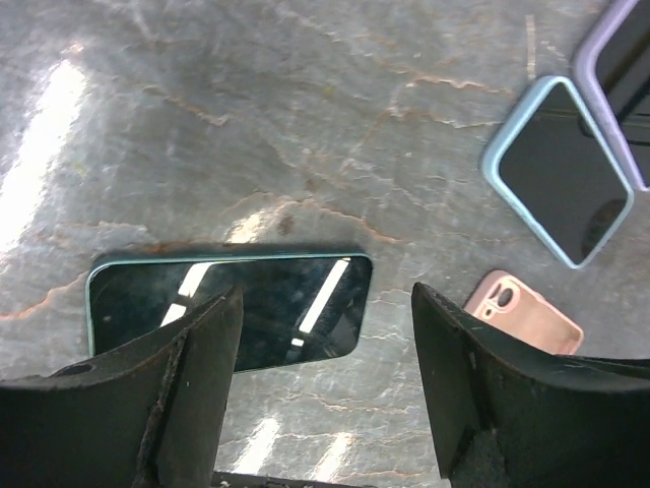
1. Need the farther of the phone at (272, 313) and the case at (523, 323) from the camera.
the case
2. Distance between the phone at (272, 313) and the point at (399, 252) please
My estimate is 0.087 m.
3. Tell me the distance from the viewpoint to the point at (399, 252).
The camera is 0.249 m from the point at (399, 252).
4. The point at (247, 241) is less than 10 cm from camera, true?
No.
